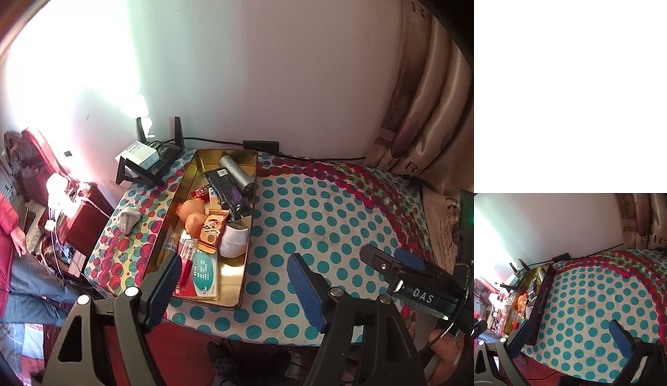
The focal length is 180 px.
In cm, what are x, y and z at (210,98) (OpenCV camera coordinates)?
(-7.3, -27.4, 41.2)

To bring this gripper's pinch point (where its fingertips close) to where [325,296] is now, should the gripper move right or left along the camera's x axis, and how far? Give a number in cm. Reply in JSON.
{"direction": "right", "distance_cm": 4.2}

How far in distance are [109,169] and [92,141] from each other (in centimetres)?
18.1

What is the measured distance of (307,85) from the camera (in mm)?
327

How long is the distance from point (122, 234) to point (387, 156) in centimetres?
72.9

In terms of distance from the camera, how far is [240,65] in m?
0.332

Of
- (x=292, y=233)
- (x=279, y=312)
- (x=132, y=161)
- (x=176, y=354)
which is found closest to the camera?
(x=279, y=312)

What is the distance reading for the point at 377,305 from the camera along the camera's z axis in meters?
0.061

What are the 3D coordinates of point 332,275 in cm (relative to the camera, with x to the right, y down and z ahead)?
(16.6, 12.6, 27.6)

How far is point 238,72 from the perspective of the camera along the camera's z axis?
0.345 metres

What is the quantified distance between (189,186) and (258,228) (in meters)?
0.187

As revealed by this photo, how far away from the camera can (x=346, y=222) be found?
1.112ft

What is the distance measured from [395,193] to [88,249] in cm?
146.2

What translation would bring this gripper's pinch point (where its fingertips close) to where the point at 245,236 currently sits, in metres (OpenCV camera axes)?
(0.011, 0.016, 0.155)

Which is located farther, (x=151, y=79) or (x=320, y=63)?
(x=151, y=79)

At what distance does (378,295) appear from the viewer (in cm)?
23.4

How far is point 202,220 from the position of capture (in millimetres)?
321

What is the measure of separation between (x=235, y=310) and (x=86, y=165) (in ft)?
3.480

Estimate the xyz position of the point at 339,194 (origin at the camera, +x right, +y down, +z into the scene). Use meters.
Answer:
(0.238, -0.022, 0.387)

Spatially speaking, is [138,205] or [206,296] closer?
[206,296]

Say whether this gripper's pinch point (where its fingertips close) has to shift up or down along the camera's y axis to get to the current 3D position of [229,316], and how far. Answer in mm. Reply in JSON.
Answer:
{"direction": "down", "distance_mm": 145}

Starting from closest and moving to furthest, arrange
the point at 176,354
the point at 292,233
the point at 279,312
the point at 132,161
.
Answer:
1. the point at 279,312
2. the point at 292,233
3. the point at 132,161
4. the point at 176,354

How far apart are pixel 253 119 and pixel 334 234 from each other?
1.113 ft

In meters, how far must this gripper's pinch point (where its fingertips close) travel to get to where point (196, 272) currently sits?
0.182

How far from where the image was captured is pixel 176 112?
1.514 ft

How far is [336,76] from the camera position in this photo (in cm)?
28.8

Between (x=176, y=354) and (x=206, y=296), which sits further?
(x=176, y=354)
